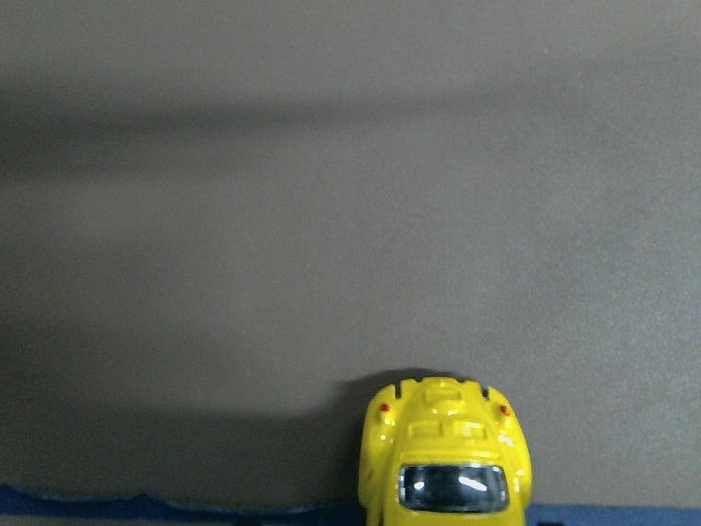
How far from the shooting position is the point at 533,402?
156 mm

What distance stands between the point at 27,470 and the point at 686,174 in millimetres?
227

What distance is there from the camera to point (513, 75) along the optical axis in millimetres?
156

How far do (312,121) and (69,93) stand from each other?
0.079m

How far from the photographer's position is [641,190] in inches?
6.08

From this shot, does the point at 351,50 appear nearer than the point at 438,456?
No

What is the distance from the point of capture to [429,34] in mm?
157

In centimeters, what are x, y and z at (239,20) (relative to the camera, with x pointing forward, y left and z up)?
(16.0, 3.6, 7.6)

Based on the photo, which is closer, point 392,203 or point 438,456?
point 438,456

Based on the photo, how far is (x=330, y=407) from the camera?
6.24 inches

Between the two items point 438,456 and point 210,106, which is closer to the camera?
point 438,456

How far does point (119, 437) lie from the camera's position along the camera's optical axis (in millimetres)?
161

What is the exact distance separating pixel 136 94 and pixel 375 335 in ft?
0.353

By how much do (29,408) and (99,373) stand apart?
2.6 centimetres

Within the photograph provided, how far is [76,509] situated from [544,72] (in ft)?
0.662

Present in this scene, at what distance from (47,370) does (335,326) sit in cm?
9.4

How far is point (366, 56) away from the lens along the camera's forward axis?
15.8 cm

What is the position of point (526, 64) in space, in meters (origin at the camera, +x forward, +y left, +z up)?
(0.156, -0.054, 0.061)

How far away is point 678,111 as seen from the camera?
15.4cm

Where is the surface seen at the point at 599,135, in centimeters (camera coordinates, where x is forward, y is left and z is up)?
(15.5, -7.6, 3.9)

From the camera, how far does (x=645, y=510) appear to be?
0.154 metres
